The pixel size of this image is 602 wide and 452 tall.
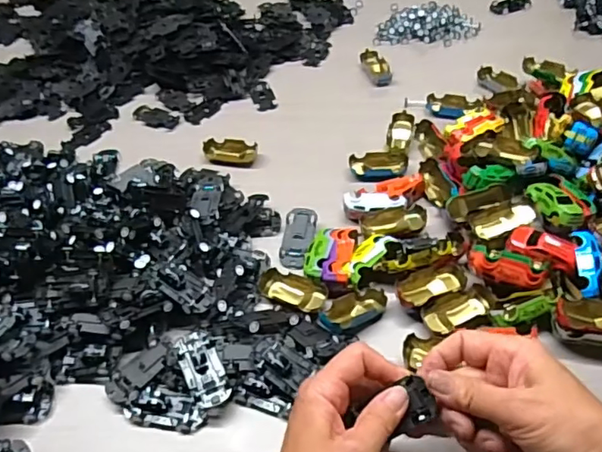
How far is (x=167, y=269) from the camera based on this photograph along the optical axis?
0.48 metres

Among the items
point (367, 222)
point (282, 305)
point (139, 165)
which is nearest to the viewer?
point (282, 305)

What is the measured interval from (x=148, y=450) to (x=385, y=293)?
0.23 meters

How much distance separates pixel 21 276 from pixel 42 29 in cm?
52.8

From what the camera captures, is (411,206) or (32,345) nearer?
(32,345)

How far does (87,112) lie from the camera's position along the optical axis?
72.2 centimetres

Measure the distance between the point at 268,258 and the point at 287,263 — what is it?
21 mm

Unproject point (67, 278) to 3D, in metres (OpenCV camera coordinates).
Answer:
(-0.202, 0.046, 0.474)

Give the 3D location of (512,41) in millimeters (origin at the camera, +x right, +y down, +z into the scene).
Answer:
(303, -265, 788)

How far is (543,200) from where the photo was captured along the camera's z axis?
1.723ft

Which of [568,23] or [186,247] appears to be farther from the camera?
[568,23]

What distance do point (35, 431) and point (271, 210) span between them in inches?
11.39

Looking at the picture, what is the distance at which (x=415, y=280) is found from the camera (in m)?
0.49

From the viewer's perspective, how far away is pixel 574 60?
2.459 feet

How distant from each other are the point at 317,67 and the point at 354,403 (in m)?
0.53

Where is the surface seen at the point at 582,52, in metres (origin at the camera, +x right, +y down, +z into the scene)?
(0.390, -0.240, 0.760)

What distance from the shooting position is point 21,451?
421 mm

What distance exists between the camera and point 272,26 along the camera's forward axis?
819 mm

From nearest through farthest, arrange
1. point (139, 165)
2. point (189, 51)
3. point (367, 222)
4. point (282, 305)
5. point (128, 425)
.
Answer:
point (128, 425) → point (282, 305) → point (367, 222) → point (139, 165) → point (189, 51)

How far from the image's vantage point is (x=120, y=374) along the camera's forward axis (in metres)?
0.45

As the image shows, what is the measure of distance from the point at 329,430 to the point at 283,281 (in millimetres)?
200

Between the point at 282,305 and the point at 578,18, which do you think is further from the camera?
the point at 578,18

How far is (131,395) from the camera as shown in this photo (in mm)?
436
